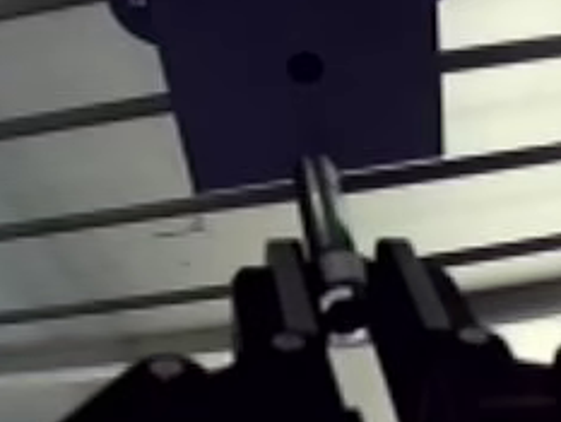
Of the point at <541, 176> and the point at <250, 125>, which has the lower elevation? point at <541, 176>
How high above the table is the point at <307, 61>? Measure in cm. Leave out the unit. 6.5
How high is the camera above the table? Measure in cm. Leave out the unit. 27.7
